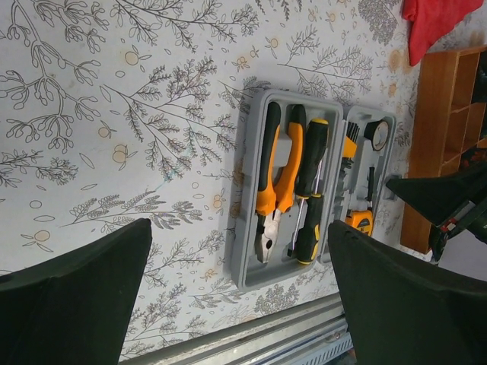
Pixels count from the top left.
Query: Should the gripper move to the right or to the left in order to line up with the floral cloth at (125, 94)?
Result: left
Query: Moving the floral cloth at (125, 94) toward the pliers at (275, 198): is that a move to the left or to the right in this view?
Result: right
Query: Compared to the floral cloth at (125, 94), is the pliers at (275, 198) down or up on screen?
Result: down
